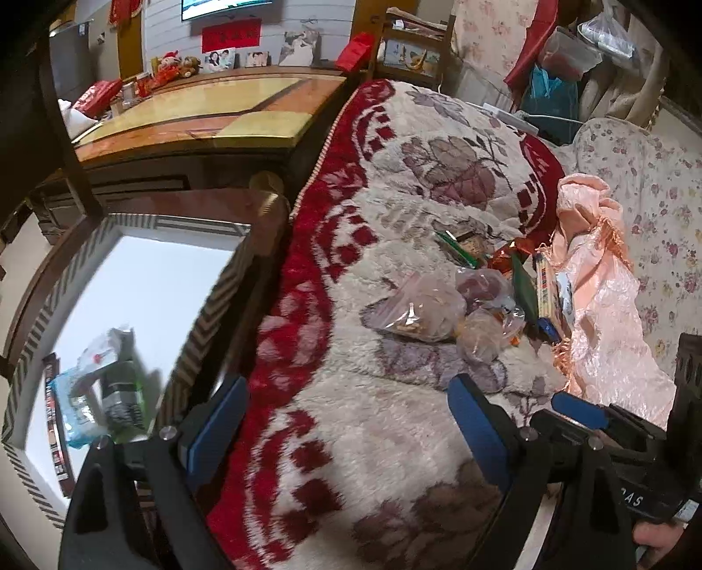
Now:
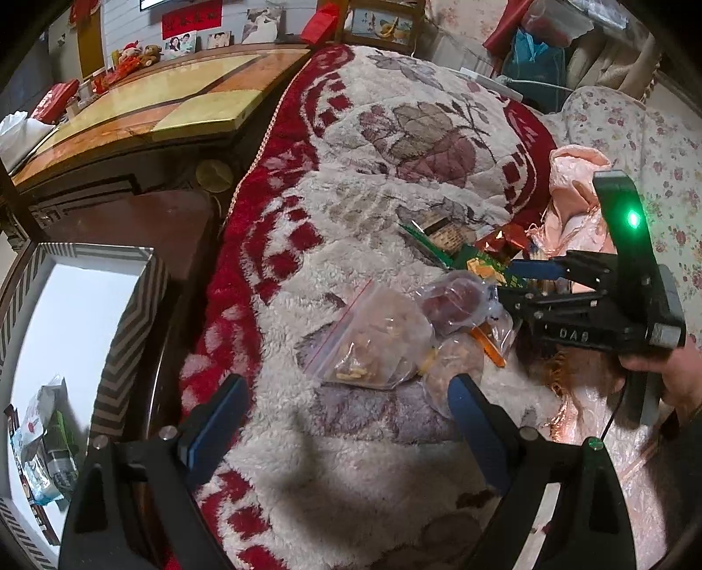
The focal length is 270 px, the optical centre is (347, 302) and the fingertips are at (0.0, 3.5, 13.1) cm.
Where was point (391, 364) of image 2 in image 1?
[436, 322]
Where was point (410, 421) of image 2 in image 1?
[448, 368]
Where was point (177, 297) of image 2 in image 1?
[260, 269]
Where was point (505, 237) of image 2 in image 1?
[516, 246]
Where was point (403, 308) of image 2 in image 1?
[444, 289]
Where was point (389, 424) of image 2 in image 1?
[434, 369]
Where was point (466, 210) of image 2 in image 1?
[486, 227]
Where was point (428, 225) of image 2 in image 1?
[459, 235]
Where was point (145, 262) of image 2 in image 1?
[240, 236]
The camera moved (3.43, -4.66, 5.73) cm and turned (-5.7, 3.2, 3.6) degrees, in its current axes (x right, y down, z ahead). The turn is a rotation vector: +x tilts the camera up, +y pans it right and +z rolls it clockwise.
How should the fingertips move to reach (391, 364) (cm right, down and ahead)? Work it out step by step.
In image 1: (436, 322)
Lens distortion: small
Corrected for the turn = (436, 322) rotated by (5.7, -3.2, -3.6) degrees = (420, 290)
Shift in y = 290 - 364 = -74 px
Pixels from centre = 290 - 302 = -12 px
Depth = (focal length * move down - pixels from centre * move ahead) / shift = (270 * (-4.66) - (-12) * 5.73) / (-74) = (-1258.2 - (-68.76)) / (-74) = -1189.44 / (-74) = 16.1 cm
Right of the camera = (x - centre x) * depth / focal length = (391 - 347) * 16.1 / 270 = 2.6 cm
Down from the camera = (y - centre y) * depth / focal length = (364 - 302) * 16.1 / 270 = 3.7 cm
From the fingertips = (right, down, depth) - fingertips = (2.6, 3.7, 16.1) - (0.0, 3.5, 13.1) = (2.6, 0.2, 3.0) cm
Would the fingertips close on that exact spot? no
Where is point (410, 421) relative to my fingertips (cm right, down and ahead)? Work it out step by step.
In image 1: (448, 368)
Lens distortion: small
Corrected for the turn = (448, 368) rotated by (5.7, -3.2, -3.6) degrees = (432, 333)
Shift in y = 333 - 421 = -88 px
Pixels from centre = 333 - 302 = 31 px
Depth = (focal length * move down - pixels from centre * move ahead) / shift = (270 * (-4.66) - 31 * 5.73) / (-88) = (-1258.2 - 177.63) / (-88) = -1435.83 / (-88) = 16.3 cm
Right of the camera: about 4.2 cm
Down from the camera: about 7.9 cm
From the fingertips = (right, down, depth) - fingertips = (4.2, 7.9, 16.3) - (0.0, 3.5, 13.1) = (4.2, 4.4, 3.2) cm
Would the fingertips close on that exact spot? no
